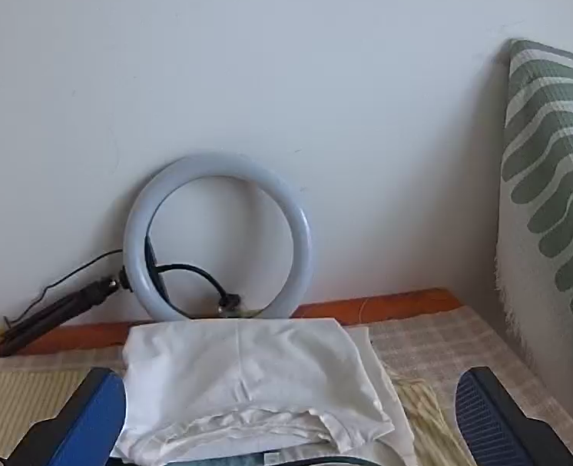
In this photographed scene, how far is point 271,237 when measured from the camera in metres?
0.652

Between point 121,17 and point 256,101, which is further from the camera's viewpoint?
point 256,101

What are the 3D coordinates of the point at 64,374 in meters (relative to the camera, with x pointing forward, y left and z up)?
(0.536, 0.284, -0.179)

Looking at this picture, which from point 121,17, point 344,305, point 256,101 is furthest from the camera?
point 344,305

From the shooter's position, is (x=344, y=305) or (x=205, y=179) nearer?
(x=205, y=179)

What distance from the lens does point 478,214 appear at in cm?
71.8

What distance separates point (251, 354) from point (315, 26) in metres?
0.406

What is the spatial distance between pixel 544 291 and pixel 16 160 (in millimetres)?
736

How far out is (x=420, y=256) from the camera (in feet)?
2.378

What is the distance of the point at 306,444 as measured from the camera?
1.263 feet

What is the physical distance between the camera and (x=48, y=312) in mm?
592

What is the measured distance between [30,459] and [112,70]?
0.555 metres

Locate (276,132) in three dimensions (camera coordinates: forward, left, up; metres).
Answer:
(0.609, 0.013, 0.131)

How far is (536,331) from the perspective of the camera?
570mm

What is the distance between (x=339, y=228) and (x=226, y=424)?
14.21 inches

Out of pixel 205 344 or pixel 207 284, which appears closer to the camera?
pixel 205 344

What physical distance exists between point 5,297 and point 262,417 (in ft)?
1.516

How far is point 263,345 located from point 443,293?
379 millimetres

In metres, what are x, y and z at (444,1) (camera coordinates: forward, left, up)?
(0.577, -0.220, 0.324)

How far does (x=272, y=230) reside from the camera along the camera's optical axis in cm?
64.8

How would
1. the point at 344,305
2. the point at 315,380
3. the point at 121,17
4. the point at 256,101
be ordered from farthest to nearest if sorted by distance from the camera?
1. the point at 344,305
2. the point at 256,101
3. the point at 121,17
4. the point at 315,380

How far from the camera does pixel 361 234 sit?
0.690 m

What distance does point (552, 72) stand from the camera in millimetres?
575
